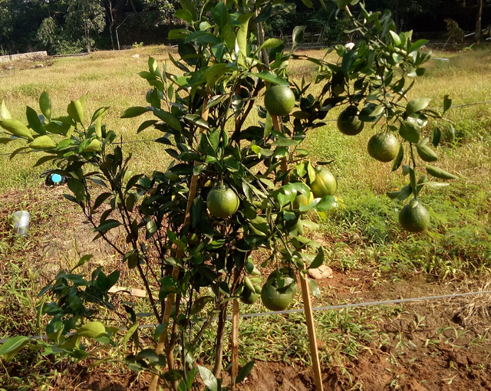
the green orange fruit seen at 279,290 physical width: 6 cm
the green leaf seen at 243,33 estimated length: 7 cm
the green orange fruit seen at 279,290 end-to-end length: 9 cm
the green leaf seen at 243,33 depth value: 113 cm
